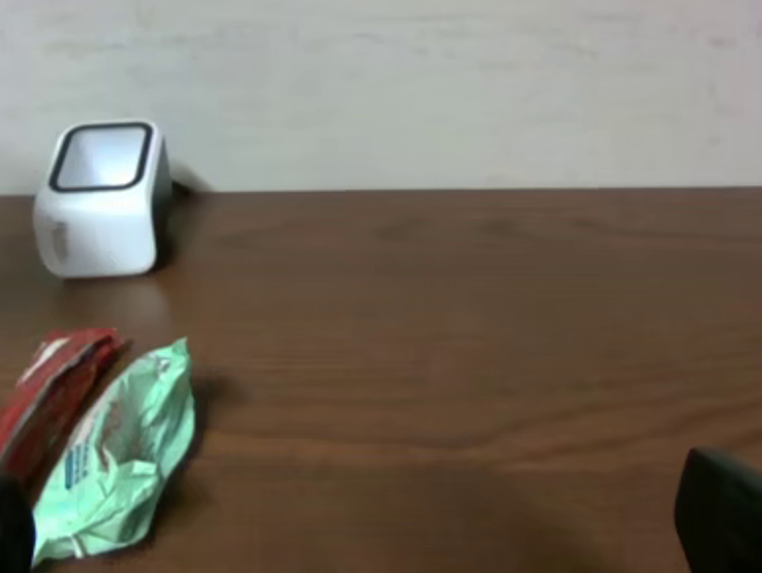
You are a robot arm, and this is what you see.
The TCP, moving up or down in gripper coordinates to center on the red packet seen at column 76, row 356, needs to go 5 inches down.
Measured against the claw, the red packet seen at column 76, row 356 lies left.
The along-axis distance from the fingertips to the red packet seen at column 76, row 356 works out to 9 inches.
